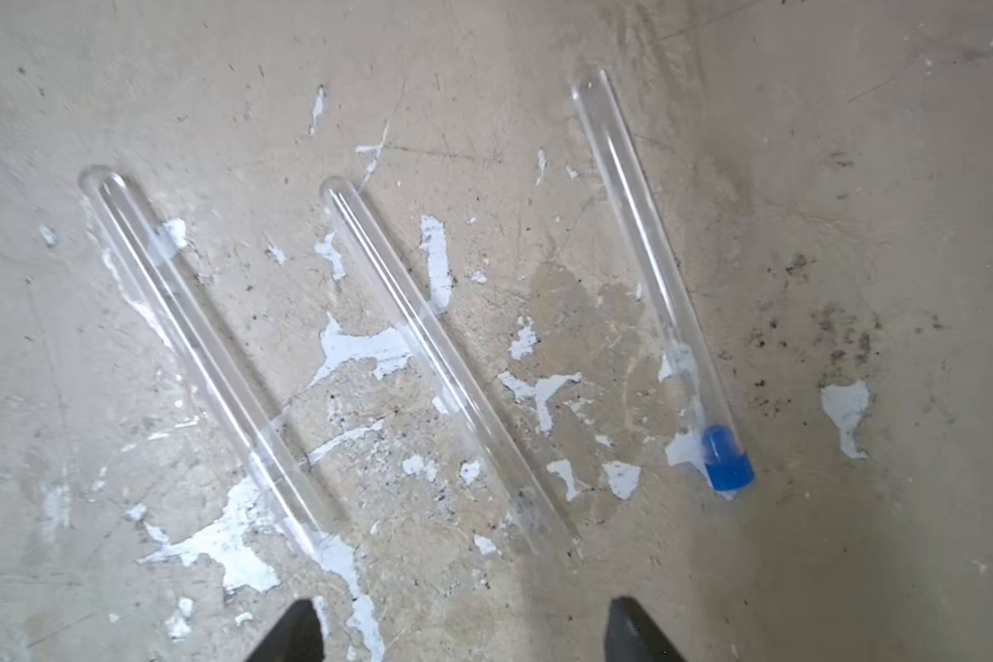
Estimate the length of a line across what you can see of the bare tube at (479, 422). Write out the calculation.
True size ≈ 16.1 cm
Endpoints: (326, 180), (563, 554)
Size in the image = sqrt((563 - 326)^2 + (554 - 180)^2) = 443 px
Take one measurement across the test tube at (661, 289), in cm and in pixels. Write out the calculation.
True size ≈ 16.1 cm
Endpoints: (584, 77), (737, 493)
Size in the image = sqrt((737 - 584)^2 + (493 - 77)^2) = 443 px
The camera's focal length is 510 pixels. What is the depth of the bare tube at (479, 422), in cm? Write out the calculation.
Depth = focal length * true size / size in the image = 510 * 16.1 / 443 = 18.5 cm
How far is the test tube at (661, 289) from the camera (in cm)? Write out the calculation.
Depth = focal length * true size / size in the image = 510 * 16.1 / 443 = 18.5 cm
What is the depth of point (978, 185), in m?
0.22
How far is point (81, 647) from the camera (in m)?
0.18
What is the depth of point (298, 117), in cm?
19.6
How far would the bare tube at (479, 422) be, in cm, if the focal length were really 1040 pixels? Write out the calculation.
Depth = focal length * true size / size in the image = 1040 * 16.1 / 443 = 37.8 cm
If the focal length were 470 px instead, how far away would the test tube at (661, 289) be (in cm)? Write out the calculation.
Depth = focal length * true size / size in the image = 470 * 16.1 / 443 = 17.1 cm
